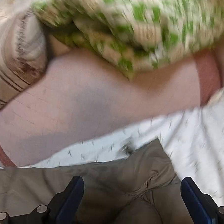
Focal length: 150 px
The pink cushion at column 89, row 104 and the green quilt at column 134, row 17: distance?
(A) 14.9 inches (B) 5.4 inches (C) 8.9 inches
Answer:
C
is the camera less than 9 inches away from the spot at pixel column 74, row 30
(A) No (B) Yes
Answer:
A
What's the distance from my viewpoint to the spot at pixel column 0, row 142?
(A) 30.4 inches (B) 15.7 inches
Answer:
B
